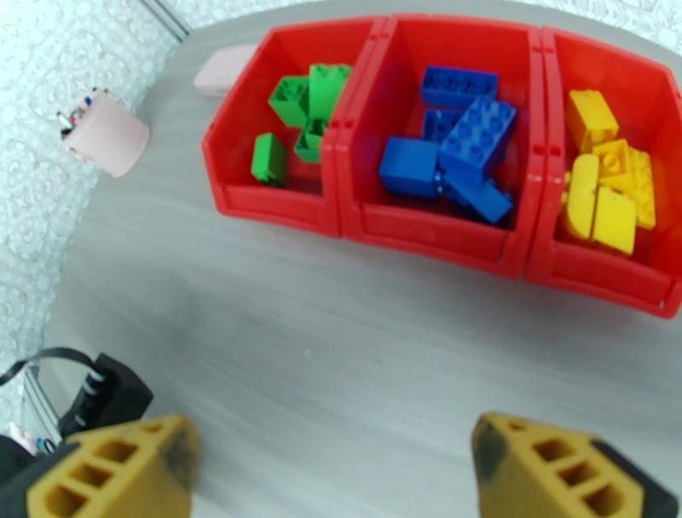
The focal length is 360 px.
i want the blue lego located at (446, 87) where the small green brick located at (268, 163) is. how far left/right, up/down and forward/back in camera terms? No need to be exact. 14 cm to the left; 6 cm down; 3 cm forward
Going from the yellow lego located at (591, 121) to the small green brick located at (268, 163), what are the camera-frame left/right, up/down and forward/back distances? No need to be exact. 24 cm to the left; 2 cm down; 9 cm forward
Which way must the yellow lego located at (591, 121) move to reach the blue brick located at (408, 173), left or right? left
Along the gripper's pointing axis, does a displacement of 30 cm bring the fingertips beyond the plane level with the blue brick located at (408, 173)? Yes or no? yes
